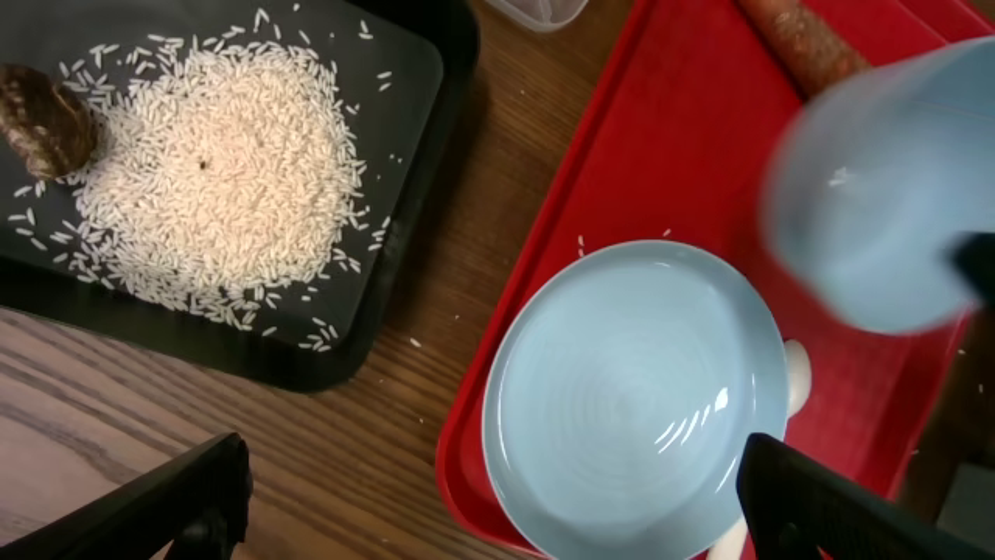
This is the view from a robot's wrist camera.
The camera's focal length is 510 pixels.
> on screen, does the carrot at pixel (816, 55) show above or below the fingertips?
Above.
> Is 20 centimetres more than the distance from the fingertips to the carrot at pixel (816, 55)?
No.
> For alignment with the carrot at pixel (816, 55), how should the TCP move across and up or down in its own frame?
Right 17.8 centimetres, up 6.3 centimetres.
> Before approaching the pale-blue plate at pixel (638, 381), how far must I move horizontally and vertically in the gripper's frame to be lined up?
Right 8.1 centimetres, down 10.8 centimetres.
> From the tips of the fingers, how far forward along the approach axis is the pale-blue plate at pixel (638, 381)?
Roughly 16.6 centimetres.
